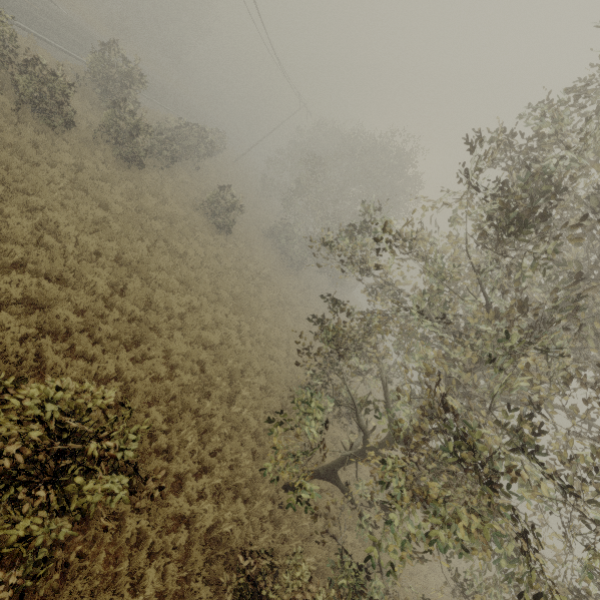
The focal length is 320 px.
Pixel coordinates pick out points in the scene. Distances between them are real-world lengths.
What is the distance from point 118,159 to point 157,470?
17094 millimetres

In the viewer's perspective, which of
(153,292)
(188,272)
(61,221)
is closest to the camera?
(61,221)

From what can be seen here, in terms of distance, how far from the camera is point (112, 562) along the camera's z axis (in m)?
5.84

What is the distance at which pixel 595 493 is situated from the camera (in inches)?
151

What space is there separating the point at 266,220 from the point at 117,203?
2235cm

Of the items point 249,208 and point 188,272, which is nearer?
point 188,272

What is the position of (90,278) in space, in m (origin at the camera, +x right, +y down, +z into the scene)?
(-6.09, -0.61, 9.21)

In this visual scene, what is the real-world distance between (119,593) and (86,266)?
8.00m

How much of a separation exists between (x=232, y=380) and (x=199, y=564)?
235 inches

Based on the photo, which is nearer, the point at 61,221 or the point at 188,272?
the point at 61,221

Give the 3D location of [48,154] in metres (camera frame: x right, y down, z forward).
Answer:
(-9.51, -5.49, 12.00)

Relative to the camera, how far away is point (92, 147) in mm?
15184

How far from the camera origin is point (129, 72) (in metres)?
18.5

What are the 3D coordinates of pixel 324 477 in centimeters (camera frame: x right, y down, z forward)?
(71, 539, 971)

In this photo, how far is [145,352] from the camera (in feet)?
31.0

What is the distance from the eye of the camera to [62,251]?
8946 mm

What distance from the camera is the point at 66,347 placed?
25.0 ft

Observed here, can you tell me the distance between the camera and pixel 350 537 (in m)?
10.9

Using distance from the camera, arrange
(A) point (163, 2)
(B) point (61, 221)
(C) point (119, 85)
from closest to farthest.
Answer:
(B) point (61, 221) < (C) point (119, 85) < (A) point (163, 2)

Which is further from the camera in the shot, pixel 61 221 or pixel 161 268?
pixel 161 268

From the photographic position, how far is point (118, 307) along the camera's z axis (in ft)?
32.5
